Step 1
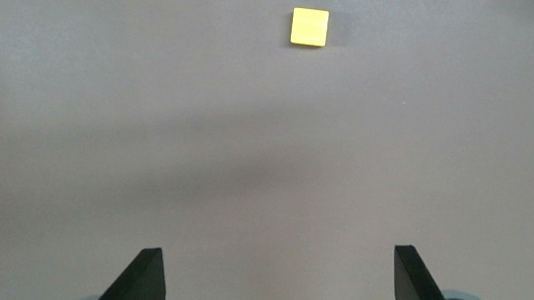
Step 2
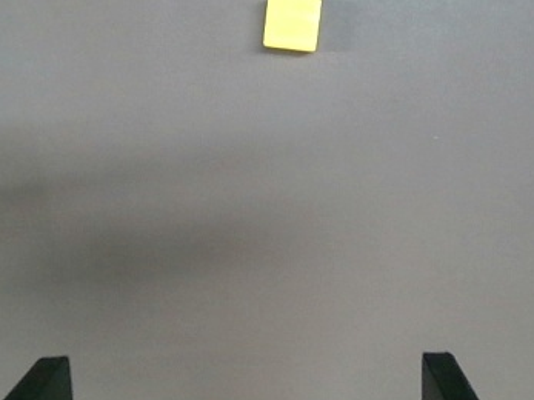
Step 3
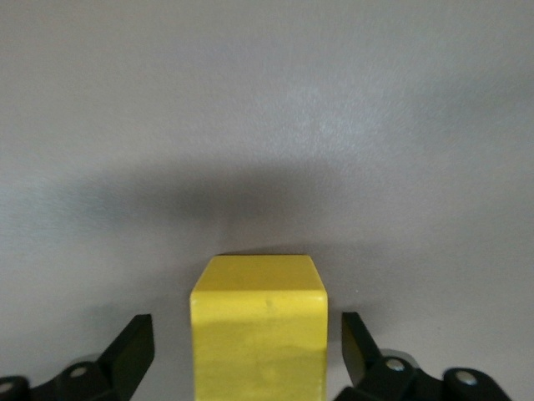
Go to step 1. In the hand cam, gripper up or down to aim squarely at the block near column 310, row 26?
Up.
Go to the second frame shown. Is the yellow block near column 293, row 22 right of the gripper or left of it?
Right.
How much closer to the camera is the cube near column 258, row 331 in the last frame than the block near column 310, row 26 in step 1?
44.4 cm.
